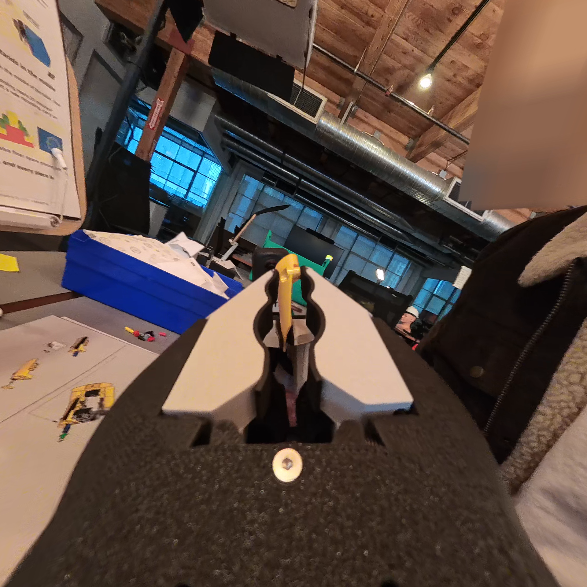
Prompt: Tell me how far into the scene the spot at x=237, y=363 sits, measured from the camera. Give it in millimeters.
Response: 76 mm

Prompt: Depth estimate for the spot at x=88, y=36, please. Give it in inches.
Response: 139.3 in

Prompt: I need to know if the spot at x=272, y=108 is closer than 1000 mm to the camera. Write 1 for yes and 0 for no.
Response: 0

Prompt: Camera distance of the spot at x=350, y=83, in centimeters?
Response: 340.0 cm

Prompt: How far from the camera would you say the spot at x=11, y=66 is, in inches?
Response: 9.6 in

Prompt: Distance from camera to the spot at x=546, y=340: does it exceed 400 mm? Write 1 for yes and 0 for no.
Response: 0

